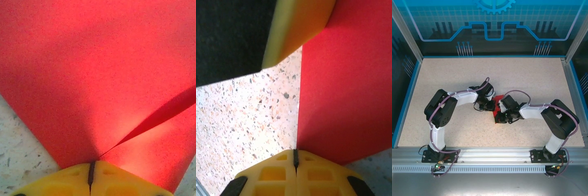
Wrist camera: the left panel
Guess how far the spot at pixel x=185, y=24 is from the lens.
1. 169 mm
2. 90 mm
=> 2.
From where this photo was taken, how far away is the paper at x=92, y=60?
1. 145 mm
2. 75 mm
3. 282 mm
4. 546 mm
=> 2.
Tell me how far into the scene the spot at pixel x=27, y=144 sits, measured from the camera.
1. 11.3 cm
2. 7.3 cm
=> 2.
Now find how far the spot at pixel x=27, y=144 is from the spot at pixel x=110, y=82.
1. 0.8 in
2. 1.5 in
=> 2.
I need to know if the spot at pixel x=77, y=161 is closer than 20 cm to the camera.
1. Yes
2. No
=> 1.
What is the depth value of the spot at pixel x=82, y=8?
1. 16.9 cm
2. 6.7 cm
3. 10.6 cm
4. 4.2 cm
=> 2.
